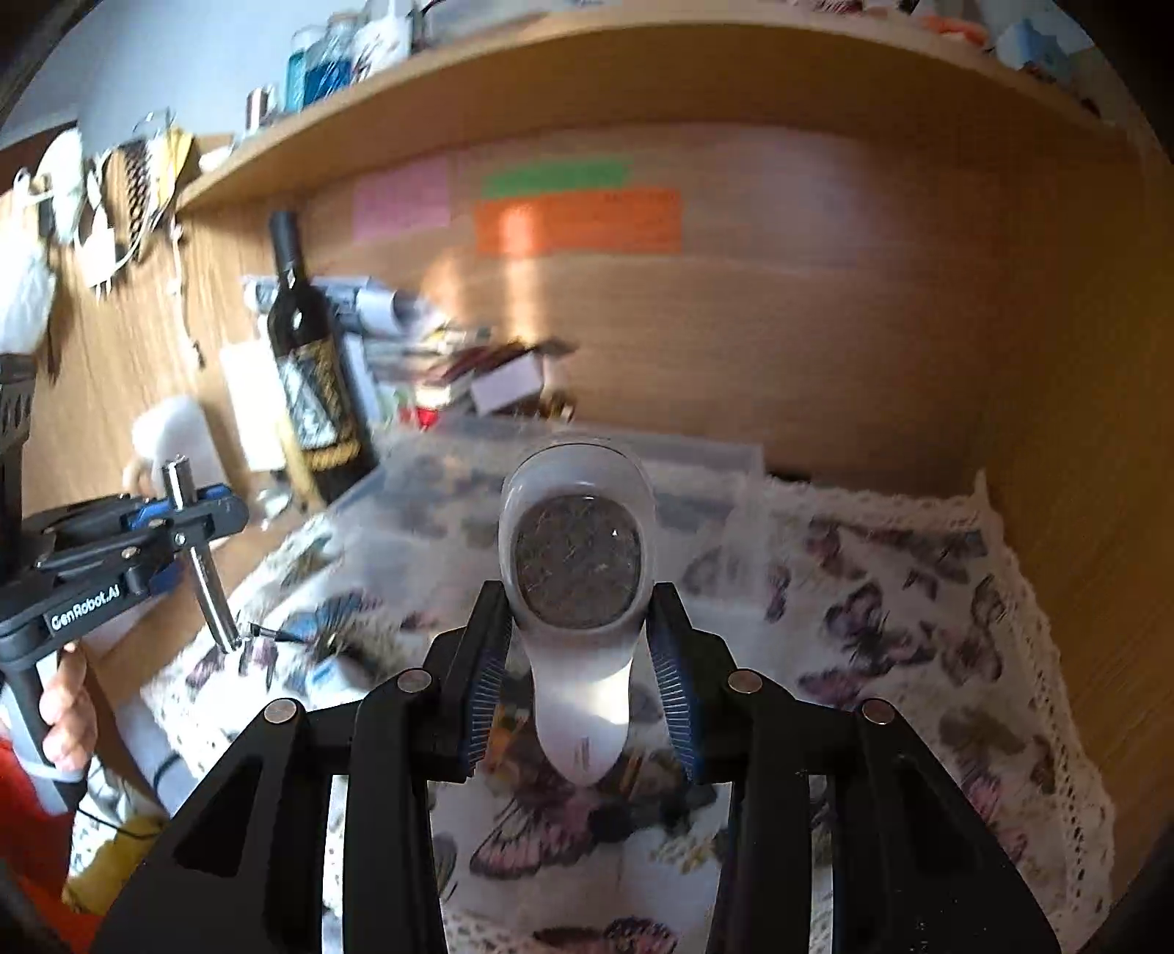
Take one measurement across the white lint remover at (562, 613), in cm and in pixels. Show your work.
Real span ≈ 3.2 cm
Edges: (513, 613), (646, 613)
Apparent span = 646 − 513 = 133 px
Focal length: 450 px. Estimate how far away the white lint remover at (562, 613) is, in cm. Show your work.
Depth = focal length × real span / apparent span = 450 × 3.2 / 133 = 10.8 cm
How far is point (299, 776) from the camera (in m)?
0.052
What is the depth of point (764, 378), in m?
0.394
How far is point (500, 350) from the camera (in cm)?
40.7
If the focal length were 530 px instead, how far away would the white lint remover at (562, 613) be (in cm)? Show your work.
Depth = focal length × real span / apparent span = 530 × 3.2 / 133 = 12.8 cm
